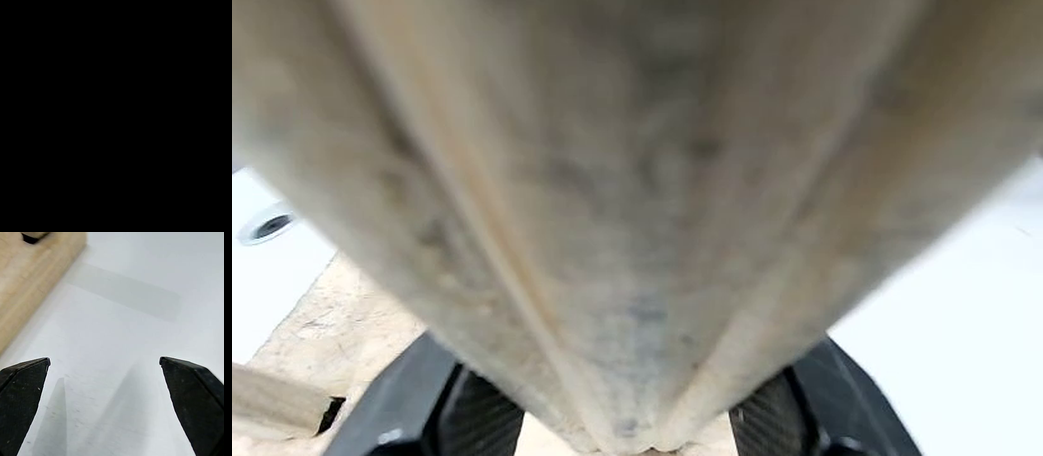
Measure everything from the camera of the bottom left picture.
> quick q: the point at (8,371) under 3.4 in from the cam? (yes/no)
yes
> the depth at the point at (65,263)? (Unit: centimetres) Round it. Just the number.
16
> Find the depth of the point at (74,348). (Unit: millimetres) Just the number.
121
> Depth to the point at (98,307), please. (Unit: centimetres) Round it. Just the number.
14
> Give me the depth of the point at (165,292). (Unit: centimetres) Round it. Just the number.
16
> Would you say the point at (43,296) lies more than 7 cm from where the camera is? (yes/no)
yes
